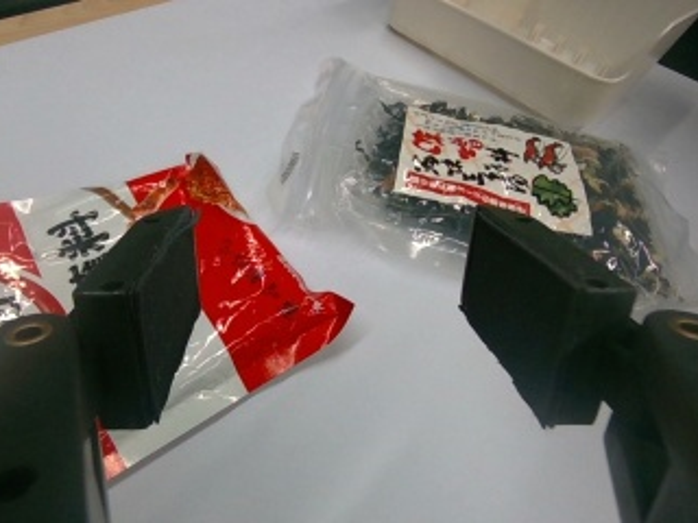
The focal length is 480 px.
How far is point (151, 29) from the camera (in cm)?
40.1
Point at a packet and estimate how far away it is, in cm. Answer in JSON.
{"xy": [404, 153], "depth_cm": 31.1}
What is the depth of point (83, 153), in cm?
29.6
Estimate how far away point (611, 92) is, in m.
0.362
